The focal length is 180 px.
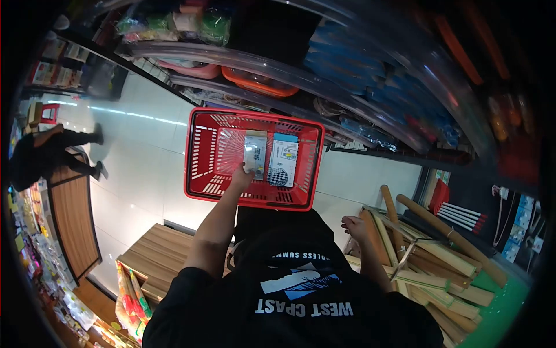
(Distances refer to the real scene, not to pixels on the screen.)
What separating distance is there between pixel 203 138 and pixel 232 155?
189mm

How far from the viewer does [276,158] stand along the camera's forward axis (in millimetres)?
762

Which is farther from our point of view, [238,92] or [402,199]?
[402,199]

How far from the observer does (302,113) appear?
67.1 centimetres

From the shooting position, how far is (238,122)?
756mm

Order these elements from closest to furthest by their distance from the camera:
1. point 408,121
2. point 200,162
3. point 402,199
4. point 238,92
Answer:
point 408,121 < point 238,92 < point 200,162 < point 402,199

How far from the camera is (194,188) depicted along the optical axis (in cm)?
60.2

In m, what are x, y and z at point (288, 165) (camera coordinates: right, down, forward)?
(0.037, -0.050, 0.771)

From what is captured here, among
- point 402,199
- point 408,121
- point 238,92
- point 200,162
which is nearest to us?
point 408,121

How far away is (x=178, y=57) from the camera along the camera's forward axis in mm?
310

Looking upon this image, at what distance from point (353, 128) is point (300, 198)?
32.6cm

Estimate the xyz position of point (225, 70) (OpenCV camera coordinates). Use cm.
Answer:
(-16.0, -31.2, 44.1)

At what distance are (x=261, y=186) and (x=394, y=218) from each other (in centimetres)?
110.1

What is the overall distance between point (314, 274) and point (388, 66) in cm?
37.0

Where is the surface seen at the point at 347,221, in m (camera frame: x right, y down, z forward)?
(0.256, 0.170, 0.624)

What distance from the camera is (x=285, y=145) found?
2.476 feet

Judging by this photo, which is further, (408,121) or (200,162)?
(200,162)

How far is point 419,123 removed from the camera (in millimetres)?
330

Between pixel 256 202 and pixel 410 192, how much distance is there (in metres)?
1.667

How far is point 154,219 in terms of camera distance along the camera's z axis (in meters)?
1.224

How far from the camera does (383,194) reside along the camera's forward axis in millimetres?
1397

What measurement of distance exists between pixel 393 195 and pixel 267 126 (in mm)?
1421
